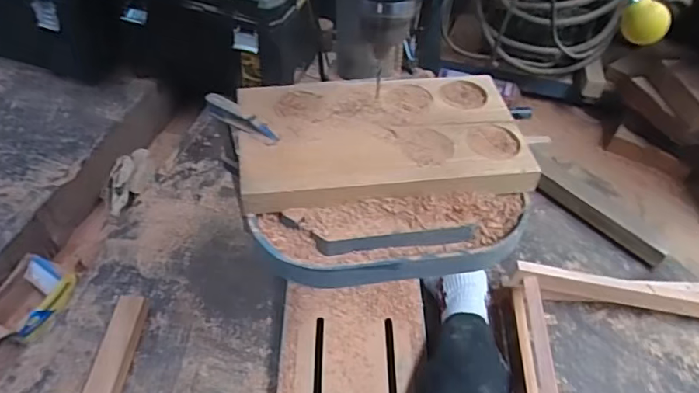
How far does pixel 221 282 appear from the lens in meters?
0.960

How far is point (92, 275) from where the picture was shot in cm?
97.2

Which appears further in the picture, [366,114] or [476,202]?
[366,114]

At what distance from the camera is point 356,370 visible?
79.4cm

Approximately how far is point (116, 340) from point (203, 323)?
5.46 inches

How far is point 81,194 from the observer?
1191 millimetres

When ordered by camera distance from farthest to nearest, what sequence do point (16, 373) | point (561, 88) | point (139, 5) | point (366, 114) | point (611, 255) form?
point (561, 88) → point (139, 5) → point (611, 255) → point (16, 373) → point (366, 114)

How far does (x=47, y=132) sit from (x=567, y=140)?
129.2 cm

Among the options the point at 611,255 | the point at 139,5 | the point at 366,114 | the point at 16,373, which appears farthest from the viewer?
the point at 139,5

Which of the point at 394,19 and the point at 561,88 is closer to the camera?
the point at 394,19

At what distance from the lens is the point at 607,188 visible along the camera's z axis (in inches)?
46.29

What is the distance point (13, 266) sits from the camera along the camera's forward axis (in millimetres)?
1022

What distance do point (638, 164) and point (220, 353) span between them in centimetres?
106.1

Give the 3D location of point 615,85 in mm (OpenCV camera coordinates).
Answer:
(692, -290, 1336)

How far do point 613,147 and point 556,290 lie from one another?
57.4 centimetres

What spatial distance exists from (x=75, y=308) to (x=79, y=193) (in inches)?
14.47

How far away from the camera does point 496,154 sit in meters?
0.464

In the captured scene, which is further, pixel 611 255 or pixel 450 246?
pixel 611 255

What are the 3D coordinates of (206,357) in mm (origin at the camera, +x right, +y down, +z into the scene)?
(-239, 269, 858)

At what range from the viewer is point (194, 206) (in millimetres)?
1098

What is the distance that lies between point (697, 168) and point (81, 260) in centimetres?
145.2

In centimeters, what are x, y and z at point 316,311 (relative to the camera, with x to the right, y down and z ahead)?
(-5.6, 19.4, 86.4)

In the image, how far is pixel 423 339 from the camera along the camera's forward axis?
32.93 inches
